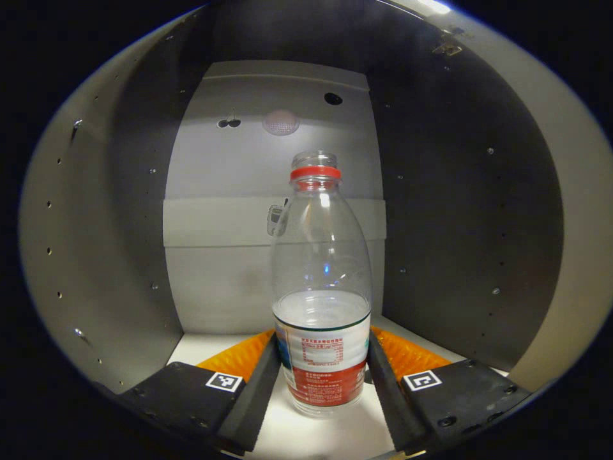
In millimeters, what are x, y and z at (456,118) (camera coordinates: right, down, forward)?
(187, -164, 169)

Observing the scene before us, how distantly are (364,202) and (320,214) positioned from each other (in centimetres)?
24.9

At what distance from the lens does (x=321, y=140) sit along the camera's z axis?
12.78 inches

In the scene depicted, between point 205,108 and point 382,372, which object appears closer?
point 382,372

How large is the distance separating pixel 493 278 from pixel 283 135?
0.38m

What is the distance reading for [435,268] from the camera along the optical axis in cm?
24.3

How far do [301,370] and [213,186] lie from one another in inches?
11.35

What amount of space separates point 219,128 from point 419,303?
460 millimetres

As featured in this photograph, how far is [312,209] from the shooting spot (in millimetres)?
112

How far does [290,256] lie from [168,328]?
0.858ft

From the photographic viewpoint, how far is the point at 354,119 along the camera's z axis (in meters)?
0.34

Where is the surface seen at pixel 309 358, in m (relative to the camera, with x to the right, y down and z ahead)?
(0.000, 0.083, 0.095)

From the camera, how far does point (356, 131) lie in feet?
1.11

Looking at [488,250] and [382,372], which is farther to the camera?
[488,250]

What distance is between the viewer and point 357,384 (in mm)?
100

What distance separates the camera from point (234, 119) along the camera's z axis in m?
0.29

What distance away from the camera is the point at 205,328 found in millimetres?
275

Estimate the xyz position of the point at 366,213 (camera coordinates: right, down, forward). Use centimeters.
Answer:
(10.2, -3.2, 33.9)

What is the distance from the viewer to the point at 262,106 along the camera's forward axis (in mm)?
299

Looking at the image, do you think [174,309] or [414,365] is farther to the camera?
[174,309]

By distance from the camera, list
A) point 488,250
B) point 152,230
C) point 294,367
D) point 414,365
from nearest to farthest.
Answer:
point 414,365 < point 294,367 < point 488,250 < point 152,230

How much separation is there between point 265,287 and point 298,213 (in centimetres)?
22.2

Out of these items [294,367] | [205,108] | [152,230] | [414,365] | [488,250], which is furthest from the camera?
[205,108]
